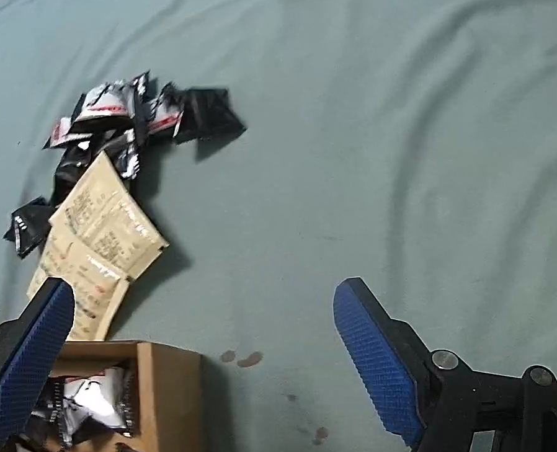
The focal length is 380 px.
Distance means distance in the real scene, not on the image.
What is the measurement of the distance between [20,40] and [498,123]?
691 millimetres

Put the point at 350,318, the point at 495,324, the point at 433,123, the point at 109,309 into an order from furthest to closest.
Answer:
the point at 433,123, the point at 109,309, the point at 495,324, the point at 350,318

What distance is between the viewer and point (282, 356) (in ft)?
0.732

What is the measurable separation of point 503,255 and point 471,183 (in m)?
0.056

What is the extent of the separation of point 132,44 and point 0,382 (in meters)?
0.423

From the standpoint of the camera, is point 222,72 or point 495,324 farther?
point 222,72

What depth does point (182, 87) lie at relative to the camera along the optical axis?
0.335 metres

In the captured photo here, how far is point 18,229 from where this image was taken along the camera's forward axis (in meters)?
0.268

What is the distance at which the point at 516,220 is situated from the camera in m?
0.226

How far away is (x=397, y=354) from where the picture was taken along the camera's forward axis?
3.25 inches

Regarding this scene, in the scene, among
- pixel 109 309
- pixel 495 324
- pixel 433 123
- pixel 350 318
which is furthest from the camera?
pixel 433 123

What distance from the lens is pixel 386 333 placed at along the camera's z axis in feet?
0.295

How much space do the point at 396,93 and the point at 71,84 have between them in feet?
1.164

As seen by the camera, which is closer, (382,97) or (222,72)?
(382,97)

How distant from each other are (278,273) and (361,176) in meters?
0.088

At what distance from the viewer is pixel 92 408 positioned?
19.7 cm

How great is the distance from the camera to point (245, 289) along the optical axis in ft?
0.802

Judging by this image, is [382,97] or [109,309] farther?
[382,97]

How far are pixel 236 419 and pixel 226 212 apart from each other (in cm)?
14.2

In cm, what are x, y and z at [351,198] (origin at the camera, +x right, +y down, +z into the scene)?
(5.0, -1.8, 25.8)

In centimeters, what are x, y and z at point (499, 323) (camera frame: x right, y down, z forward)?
(13.8, 6.3, 20.4)

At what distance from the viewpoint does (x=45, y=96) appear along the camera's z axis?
1.257ft

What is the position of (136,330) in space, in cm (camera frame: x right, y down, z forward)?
(-9.4, 7.4, 24.4)
